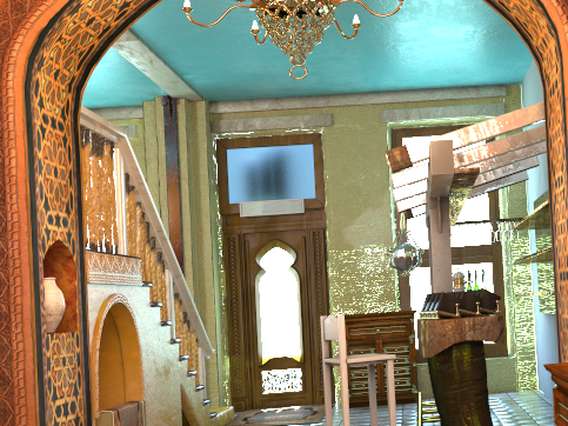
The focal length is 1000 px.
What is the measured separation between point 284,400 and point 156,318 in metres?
5.09

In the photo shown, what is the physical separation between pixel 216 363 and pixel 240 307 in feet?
3.00

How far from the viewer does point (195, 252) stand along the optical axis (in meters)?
14.4

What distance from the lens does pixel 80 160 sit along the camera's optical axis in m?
8.11

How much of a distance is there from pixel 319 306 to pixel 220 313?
139cm

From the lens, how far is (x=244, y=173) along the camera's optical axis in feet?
48.9

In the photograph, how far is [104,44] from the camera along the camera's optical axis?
8.07m

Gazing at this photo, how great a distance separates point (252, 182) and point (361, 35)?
3.94m

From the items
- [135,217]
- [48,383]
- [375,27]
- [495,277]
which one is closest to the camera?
[48,383]

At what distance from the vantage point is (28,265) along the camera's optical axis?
6.94 m

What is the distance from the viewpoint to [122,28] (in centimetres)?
812

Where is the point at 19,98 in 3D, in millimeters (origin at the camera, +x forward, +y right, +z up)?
(7014, -1682, 732)

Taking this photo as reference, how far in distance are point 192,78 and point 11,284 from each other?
271 inches

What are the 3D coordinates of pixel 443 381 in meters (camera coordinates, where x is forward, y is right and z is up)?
(8.01, 1.32, -1.37)

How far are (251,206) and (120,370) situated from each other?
570cm

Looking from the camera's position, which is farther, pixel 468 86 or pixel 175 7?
pixel 468 86

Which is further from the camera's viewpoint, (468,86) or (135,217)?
(468,86)

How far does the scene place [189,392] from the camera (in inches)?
439

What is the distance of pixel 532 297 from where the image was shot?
14033 mm

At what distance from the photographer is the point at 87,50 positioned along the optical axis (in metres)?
7.89

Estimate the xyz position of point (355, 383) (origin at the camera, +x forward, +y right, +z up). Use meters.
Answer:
(13.74, 1.03, -2.34)

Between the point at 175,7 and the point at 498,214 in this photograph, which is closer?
the point at 175,7

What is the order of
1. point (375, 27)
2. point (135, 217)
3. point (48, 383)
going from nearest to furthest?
point (48, 383)
point (135, 217)
point (375, 27)
